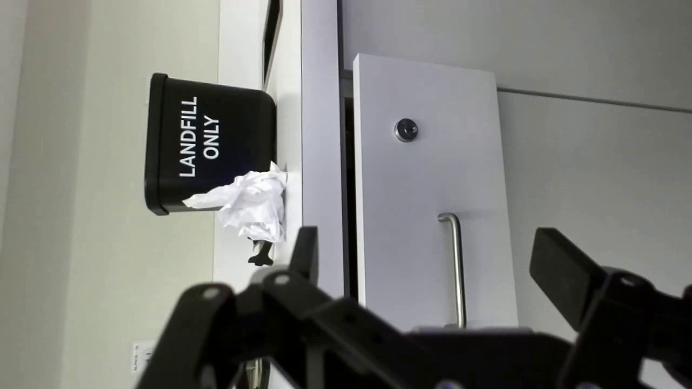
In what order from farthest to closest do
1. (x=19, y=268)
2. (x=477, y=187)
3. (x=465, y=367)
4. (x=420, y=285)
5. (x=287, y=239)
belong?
(x=19, y=268) → (x=287, y=239) → (x=477, y=187) → (x=420, y=285) → (x=465, y=367)

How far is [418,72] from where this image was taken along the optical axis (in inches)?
16.00

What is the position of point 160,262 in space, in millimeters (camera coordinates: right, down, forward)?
(-433, 154, 911)

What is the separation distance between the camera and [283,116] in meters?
0.511

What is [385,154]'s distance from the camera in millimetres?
379

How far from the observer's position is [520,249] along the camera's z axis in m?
0.451

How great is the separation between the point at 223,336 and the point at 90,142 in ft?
3.236

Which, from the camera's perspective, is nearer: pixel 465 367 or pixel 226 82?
pixel 465 367

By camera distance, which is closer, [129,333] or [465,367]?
[465,367]

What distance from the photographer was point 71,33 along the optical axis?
92.1cm

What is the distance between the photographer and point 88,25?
93.7 centimetres

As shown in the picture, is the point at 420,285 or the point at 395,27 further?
the point at 395,27

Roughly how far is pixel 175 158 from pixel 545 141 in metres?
0.470

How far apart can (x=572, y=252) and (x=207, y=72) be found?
103.8cm

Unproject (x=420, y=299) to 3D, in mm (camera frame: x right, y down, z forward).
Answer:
(66, 95, 364)

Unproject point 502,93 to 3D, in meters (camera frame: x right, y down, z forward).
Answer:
(0.188, -0.126, 0.487)

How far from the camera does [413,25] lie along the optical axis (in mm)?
462

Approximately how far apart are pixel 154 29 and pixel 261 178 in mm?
755

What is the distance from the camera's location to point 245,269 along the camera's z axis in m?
0.884

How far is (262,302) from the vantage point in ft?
0.365

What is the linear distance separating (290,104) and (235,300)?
0.377 m

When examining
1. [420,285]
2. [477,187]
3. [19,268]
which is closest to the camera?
[420,285]

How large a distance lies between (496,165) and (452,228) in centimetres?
10.1
